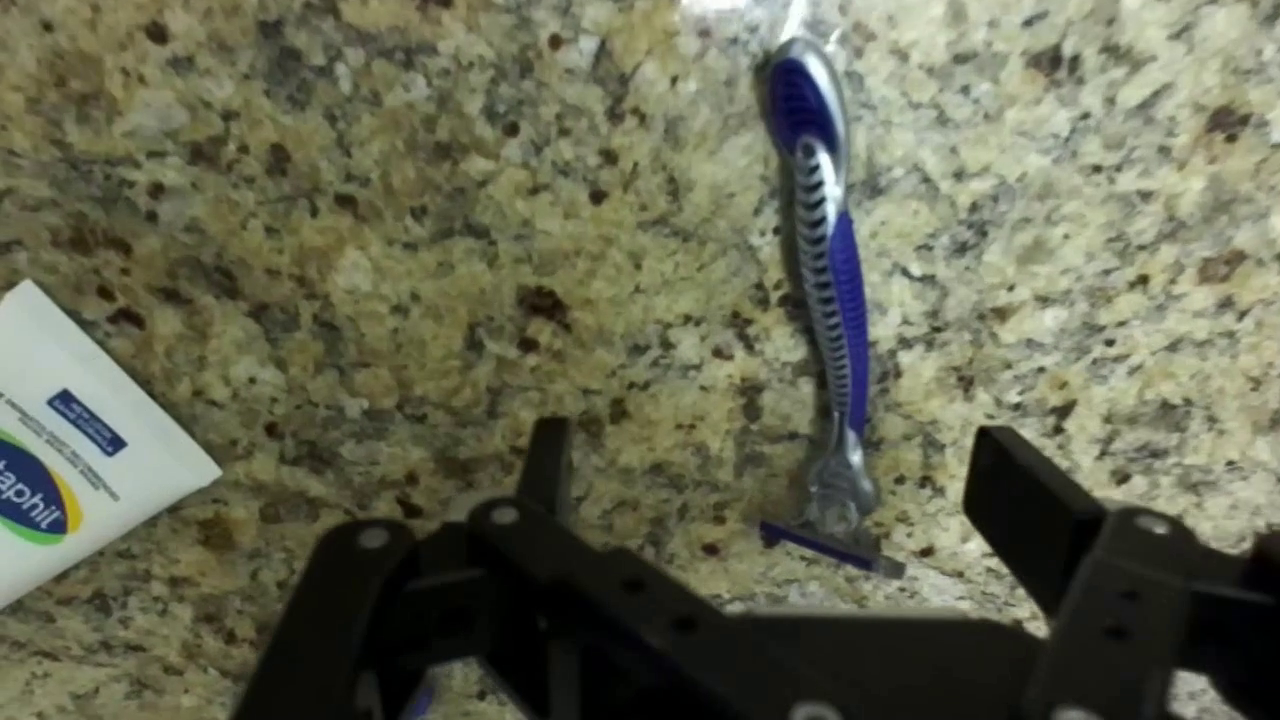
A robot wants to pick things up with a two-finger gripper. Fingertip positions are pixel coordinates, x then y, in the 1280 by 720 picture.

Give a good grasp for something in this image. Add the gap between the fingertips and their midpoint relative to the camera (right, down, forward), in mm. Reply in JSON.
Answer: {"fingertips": [[761, 332], [907, 301]], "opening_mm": 36, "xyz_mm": [47, -11, 178]}

